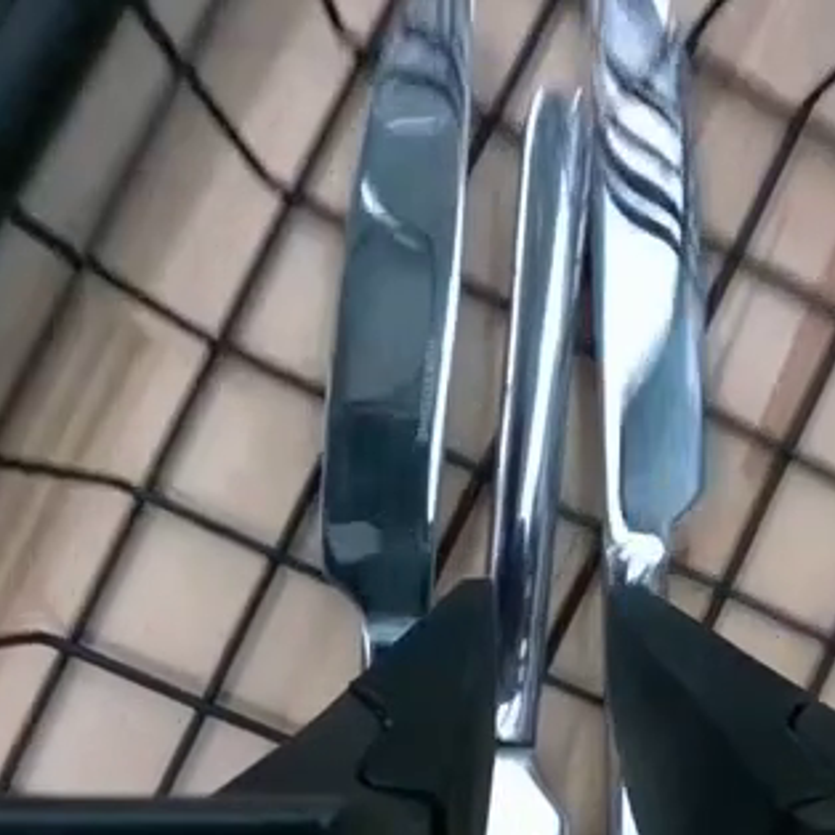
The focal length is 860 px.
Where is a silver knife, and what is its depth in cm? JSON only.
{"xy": [400, 296], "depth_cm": 14.0}
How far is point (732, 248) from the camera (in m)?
0.156
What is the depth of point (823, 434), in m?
0.159
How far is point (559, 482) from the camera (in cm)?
15.0
